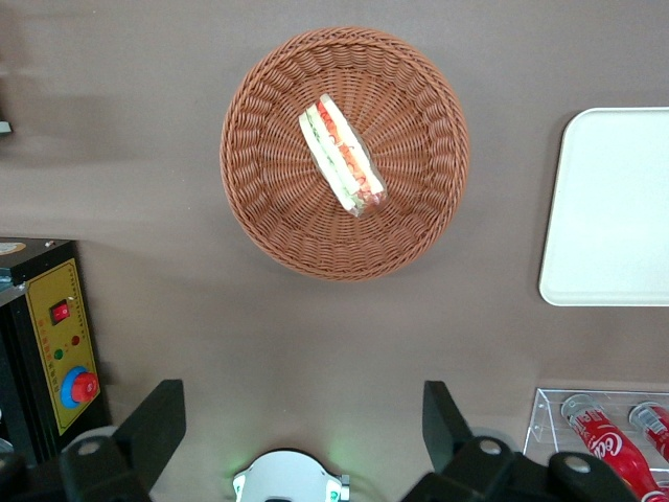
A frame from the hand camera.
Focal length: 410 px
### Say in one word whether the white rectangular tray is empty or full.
Empty

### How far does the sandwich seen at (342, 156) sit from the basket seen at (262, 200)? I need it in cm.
14.7

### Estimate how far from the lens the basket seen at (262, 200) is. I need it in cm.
53.2

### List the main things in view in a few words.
wicker basket, wrapped sandwich, white tray, red bottles, black and yellow machine

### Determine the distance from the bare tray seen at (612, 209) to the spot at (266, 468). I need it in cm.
64.3

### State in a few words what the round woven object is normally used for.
holding or serving food

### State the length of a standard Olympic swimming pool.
A standard Olympic swimming pool is 50 metres long.

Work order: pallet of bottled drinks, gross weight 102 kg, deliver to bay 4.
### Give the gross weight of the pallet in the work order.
The pallet's gross weight is 102 kg.

